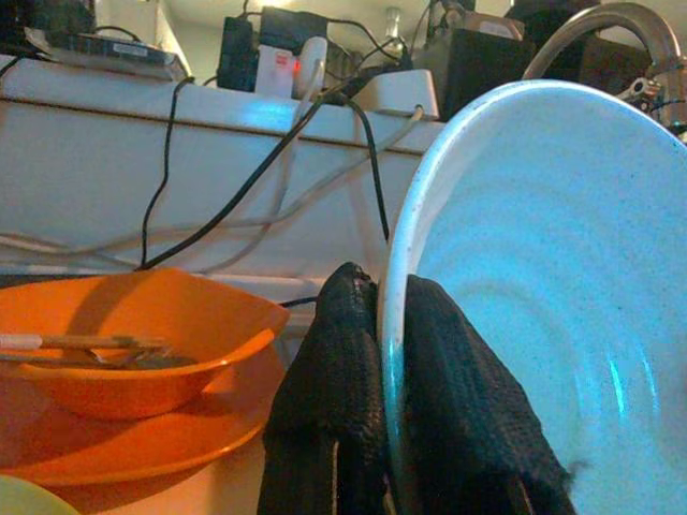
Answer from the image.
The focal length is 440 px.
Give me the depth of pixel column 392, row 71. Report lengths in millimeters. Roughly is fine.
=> 477
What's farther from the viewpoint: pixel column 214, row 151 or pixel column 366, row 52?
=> pixel column 366, row 52
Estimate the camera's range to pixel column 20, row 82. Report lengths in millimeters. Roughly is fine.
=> 398
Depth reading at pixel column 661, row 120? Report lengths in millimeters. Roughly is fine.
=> 307
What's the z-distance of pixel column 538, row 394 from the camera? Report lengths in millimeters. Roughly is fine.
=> 149
